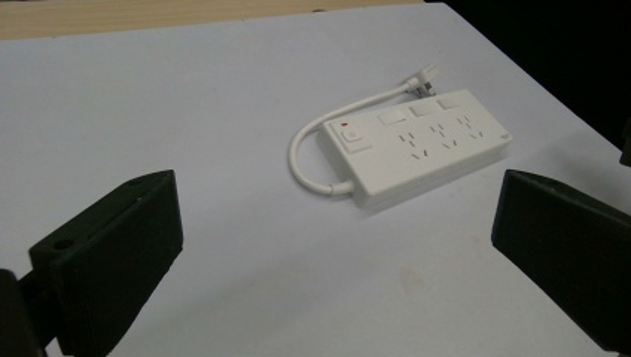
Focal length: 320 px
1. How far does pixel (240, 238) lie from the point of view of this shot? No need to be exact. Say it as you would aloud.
Twenty-five centimetres
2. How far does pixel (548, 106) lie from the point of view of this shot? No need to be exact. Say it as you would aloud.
Forty-eight centimetres
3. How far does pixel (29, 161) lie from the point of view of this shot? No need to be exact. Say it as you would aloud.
Twenty-four centimetres
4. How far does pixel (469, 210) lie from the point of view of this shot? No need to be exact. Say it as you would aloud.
Thirty-two centimetres
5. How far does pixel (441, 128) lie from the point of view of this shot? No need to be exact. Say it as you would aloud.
Thirty-four centimetres
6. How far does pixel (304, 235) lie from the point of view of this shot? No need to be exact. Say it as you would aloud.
Twenty-six centimetres
